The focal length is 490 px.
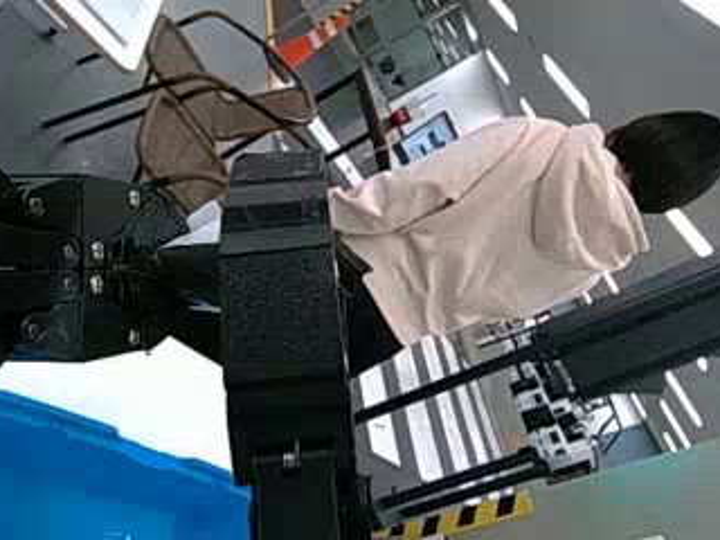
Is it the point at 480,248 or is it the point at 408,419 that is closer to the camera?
the point at 480,248

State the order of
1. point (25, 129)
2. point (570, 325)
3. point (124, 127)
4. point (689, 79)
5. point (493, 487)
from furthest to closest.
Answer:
point (689, 79)
point (493, 487)
point (124, 127)
point (570, 325)
point (25, 129)

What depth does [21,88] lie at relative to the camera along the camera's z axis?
158.5cm

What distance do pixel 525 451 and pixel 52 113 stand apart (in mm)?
2574

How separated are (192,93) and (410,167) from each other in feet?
3.110

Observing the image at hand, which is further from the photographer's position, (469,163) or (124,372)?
(469,163)

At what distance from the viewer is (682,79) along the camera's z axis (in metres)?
3.420

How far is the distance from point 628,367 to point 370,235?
1232mm

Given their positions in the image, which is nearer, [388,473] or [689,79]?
[388,473]

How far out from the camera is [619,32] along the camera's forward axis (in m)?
3.998

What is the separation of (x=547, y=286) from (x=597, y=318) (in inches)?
34.06

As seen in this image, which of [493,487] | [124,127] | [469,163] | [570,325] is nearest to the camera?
[469,163]

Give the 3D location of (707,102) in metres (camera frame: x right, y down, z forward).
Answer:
(2.303, -1.114, 3.254)

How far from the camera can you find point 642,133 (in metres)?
1.012

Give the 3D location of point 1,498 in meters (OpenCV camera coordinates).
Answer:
(-0.274, 0.174, 0.361)

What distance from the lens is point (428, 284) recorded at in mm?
1074

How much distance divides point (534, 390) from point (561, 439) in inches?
32.53

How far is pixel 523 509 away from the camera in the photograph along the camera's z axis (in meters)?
2.179

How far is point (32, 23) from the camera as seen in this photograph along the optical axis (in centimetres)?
175.8

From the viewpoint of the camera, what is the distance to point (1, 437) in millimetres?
342

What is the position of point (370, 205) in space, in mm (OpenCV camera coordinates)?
(21, -136, 1034)

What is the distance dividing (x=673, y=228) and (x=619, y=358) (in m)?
3.022

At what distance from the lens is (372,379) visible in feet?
10.734
